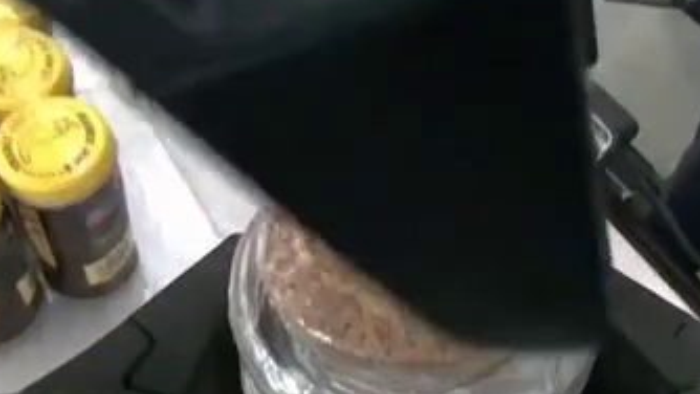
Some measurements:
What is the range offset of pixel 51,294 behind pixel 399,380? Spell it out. thirty centimetres
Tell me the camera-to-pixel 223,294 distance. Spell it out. eight centimetres
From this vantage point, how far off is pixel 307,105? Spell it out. five centimetres
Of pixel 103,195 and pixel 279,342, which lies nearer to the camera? pixel 279,342
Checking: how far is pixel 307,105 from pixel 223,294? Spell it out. four centimetres
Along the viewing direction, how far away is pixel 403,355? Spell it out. six centimetres
